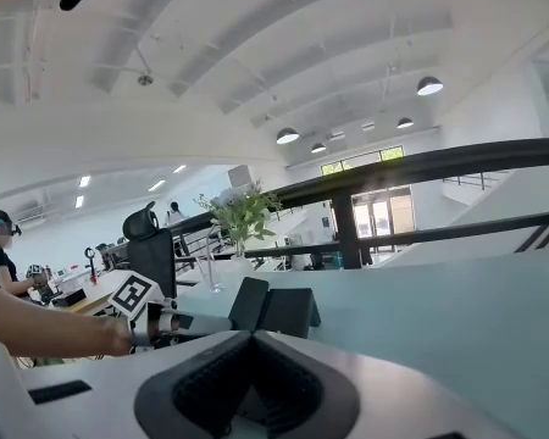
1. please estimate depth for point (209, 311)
0.45 m
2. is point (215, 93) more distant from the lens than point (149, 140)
yes
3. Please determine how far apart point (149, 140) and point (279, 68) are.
3.02 m
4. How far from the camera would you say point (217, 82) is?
3.37 m
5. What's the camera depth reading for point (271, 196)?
0.48 m
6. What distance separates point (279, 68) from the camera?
3.36 m
